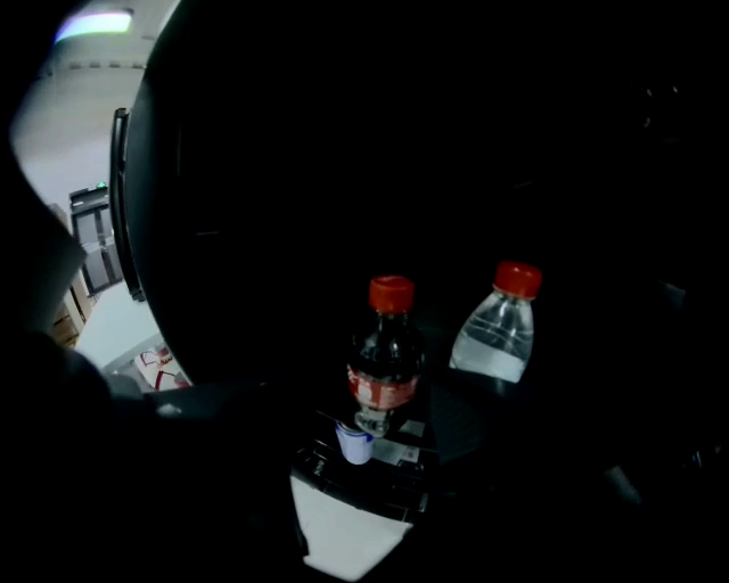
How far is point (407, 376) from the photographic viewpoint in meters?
0.12

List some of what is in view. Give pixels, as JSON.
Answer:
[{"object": "cola bottle", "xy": [388, 353]}, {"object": "water bottle", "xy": [498, 336]}]
